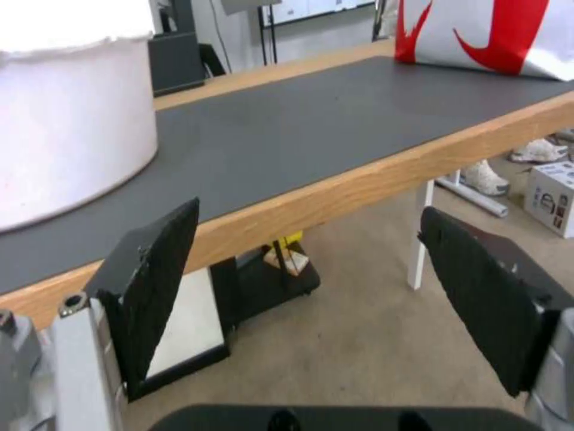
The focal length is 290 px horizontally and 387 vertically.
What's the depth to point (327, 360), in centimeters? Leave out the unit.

105.4

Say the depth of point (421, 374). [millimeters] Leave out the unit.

973

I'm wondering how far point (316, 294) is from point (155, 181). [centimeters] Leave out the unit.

109.3

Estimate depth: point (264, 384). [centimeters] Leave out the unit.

101.9

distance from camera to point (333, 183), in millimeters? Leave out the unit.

237

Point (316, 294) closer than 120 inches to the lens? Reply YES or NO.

YES

